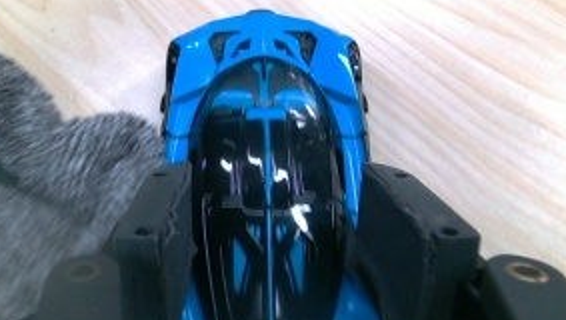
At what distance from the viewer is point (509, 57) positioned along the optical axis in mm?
188

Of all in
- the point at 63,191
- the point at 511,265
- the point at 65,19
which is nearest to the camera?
the point at 511,265

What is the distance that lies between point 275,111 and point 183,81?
3.8 centimetres

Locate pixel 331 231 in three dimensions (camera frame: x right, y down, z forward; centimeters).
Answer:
(1.0, 1.5, 9.5)

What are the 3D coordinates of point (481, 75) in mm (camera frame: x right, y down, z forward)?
(78, -34, 182)

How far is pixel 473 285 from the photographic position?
0.070 meters

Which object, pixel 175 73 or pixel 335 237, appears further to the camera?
pixel 175 73

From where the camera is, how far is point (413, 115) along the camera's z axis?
17.0 cm

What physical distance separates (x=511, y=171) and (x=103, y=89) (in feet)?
0.507

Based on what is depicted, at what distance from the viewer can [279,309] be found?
0.086 meters

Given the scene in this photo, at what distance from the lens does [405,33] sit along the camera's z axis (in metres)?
0.191

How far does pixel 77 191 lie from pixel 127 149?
0.063 ft

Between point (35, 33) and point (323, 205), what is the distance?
15.6 cm

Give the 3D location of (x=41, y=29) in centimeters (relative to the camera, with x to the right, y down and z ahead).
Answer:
(-10.5, -5.7, 18.0)

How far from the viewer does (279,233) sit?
9.2cm

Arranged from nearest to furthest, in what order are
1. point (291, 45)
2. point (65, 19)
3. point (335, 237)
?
point (335, 237) < point (291, 45) < point (65, 19)

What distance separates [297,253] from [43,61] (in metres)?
0.144

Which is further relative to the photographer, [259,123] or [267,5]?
[267,5]

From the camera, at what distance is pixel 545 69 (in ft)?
0.609

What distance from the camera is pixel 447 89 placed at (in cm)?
17.8

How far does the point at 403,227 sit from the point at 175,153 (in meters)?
0.062

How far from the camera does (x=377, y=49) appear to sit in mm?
186

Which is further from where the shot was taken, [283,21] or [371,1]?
[371,1]
